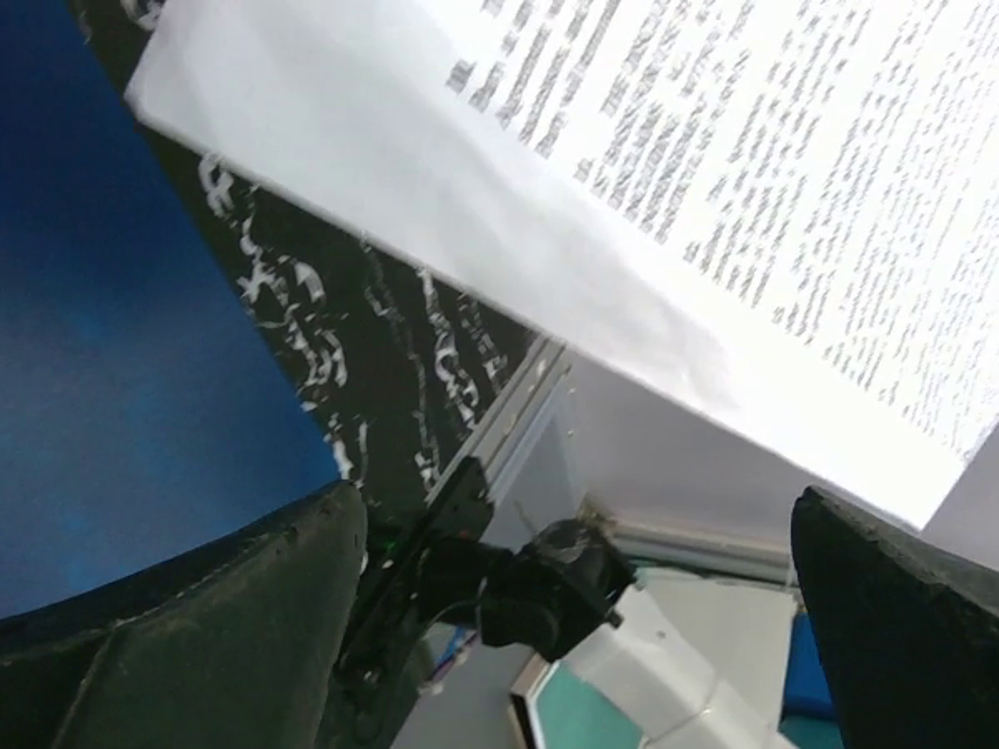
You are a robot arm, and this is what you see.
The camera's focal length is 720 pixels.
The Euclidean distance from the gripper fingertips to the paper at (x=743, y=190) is seven centimetres.
